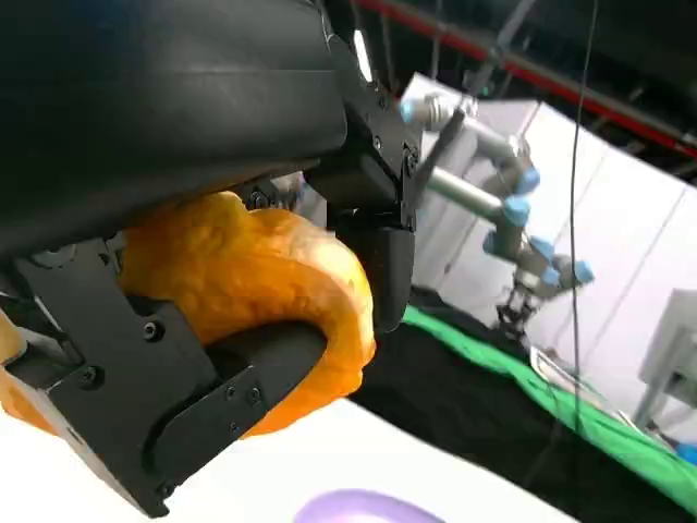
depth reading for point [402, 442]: 471 mm
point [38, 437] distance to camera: 222 mm
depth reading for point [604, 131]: 3357 mm
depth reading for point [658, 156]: 3321 mm
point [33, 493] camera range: 192 mm
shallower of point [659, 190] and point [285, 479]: point [285, 479]
